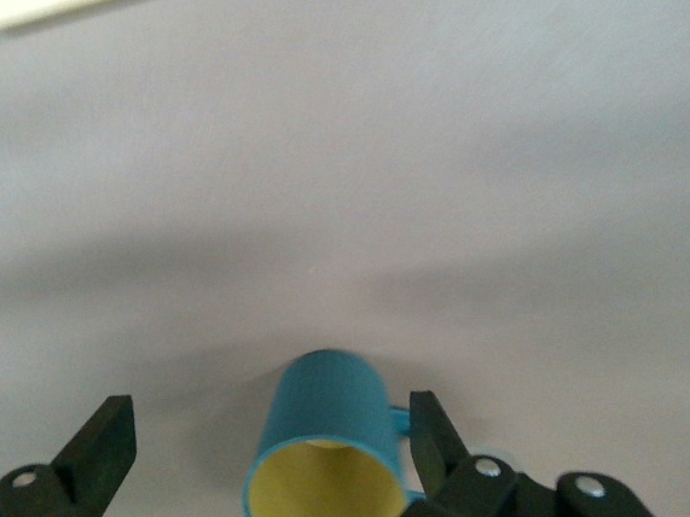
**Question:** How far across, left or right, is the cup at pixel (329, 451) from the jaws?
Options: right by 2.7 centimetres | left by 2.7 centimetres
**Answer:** right by 2.7 centimetres

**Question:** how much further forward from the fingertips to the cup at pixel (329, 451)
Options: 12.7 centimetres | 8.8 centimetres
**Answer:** 12.7 centimetres

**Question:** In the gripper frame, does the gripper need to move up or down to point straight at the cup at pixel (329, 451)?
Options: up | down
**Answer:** down

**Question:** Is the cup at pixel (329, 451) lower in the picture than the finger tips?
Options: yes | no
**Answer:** yes

